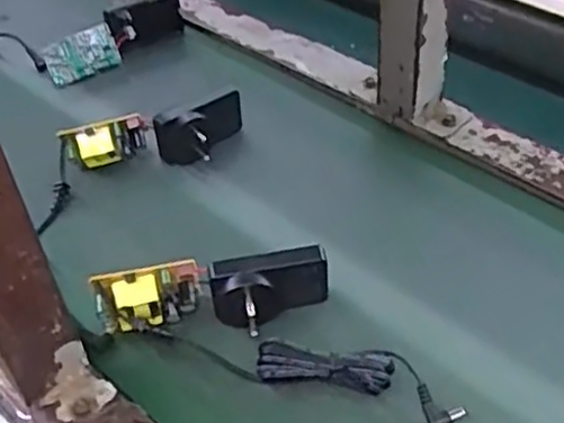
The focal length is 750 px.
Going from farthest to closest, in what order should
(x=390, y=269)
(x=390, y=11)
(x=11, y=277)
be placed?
(x=390, y=11)
(x=390, y=269)
(x=11, y=277)

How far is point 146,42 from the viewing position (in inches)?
29.68

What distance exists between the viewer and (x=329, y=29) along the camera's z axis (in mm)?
829

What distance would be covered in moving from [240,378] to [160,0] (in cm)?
43.7

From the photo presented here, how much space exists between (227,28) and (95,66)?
0.437 feet

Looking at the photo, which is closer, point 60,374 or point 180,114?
point 60,374

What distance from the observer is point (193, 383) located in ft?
1.450

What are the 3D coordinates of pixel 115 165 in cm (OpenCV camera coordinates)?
(-13.1, -3.6, 60.1)

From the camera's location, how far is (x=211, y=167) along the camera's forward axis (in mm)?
581

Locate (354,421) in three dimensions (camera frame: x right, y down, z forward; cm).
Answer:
(4.0, 11.7, 41.9)

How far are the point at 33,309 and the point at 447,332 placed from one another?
24.4cm

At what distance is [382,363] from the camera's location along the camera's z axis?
1.379 feet

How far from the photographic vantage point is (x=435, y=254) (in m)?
0.507

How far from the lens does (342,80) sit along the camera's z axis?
2.141ft

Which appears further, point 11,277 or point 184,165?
point 184,165

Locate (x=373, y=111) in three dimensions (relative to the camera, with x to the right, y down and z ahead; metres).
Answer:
(0.077, -0.084, 0.626)

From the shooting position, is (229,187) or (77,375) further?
(229,187)

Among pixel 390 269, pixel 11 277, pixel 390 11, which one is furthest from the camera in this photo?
pixel 390 11

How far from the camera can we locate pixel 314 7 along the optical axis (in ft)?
2.744

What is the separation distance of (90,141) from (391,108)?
0.237 metres

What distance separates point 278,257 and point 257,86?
0.241m

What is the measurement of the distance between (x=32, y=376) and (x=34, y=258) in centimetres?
7.5

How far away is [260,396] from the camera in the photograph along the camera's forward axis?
0.431 metres
